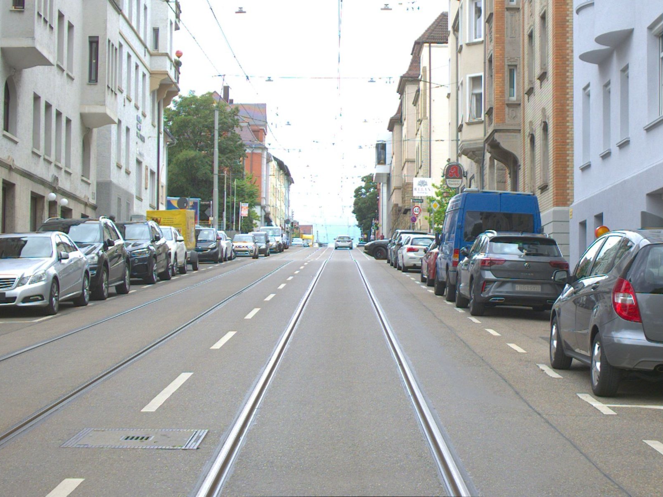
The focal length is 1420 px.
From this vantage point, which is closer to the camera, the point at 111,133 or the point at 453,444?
the point at 453,444

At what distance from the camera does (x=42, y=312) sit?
24761mm

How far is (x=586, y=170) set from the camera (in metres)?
38.7

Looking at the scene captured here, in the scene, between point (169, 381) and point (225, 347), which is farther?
point (225, 347)

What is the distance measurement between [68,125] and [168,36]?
23.2 m

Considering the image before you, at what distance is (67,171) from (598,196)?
18.8 m

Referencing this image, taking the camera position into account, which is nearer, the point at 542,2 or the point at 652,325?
the point at 652,325

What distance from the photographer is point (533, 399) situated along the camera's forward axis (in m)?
13.0

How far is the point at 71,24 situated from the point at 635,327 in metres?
35.8

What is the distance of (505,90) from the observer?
159 ft

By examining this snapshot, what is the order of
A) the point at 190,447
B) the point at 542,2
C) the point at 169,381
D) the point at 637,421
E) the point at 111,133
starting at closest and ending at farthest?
the point at 190,447 < the point at 637,421 < the point at 169,381 < the point at 542,2 < the point at 111,133

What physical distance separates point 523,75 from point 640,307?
3456cm

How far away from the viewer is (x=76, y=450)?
958 cm

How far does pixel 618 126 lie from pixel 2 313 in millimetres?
14528

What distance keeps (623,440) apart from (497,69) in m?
47.7

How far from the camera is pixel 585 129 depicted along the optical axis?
127 feet

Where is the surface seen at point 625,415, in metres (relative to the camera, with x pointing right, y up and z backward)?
(2.51, -1.41, -12.09)

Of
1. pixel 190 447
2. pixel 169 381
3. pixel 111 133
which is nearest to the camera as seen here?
pixel 190 447

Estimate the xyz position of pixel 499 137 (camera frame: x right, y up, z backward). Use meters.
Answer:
(6.75, 4.46, -57.13)

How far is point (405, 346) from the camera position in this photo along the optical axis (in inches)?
733

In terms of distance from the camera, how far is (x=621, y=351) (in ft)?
42.3

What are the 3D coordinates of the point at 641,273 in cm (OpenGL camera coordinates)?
(286, -23, -1305)

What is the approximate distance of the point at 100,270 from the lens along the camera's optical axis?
28.0 metres
